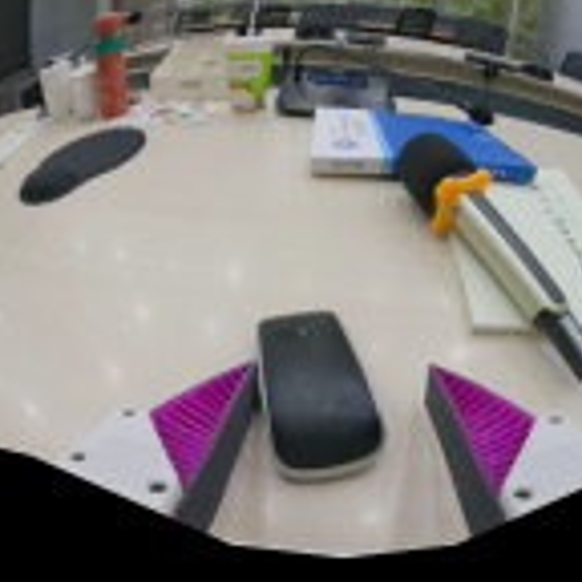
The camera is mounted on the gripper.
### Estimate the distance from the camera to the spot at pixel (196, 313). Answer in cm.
25.3

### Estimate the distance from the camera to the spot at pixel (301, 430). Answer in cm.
16.0

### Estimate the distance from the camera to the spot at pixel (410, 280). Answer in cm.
27.1

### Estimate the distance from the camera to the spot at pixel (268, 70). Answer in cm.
49.8

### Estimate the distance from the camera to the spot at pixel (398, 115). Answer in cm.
49.5

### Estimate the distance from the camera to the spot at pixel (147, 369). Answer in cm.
21.8

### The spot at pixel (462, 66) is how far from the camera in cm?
127.8

